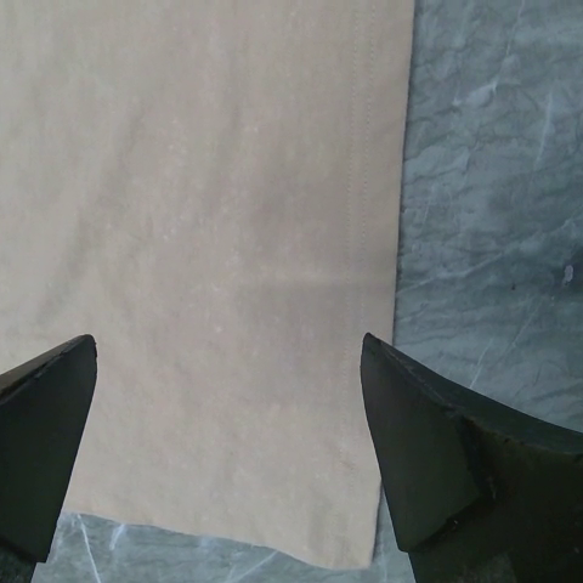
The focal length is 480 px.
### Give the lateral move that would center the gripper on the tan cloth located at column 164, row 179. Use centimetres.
left by 3.3

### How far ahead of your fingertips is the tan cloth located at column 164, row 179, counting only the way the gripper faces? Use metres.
0.105

